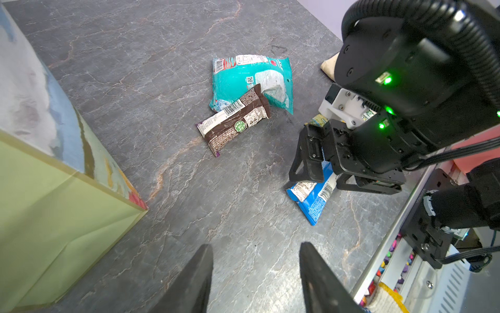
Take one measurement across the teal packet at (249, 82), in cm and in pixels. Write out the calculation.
Real size ~ 14.8 cm
Endpoints: (212, 82), (292, 84)
Size in the image = sqrt((292 - 212)**2 + (84 - 82)**2) = 80 px
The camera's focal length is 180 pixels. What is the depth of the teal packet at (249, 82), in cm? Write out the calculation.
Distance from the camera = focal length * real size / size in the image = 180 * 14.8 / 80 = 33.3 cm
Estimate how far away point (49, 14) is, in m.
0.326
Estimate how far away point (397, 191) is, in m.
0.227
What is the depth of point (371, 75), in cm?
11.2
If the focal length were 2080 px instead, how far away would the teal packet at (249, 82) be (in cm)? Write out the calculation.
Distance from the camera = focal length * real size / size in the image = 2080 * 14.8 / 80 = 384.8 cm
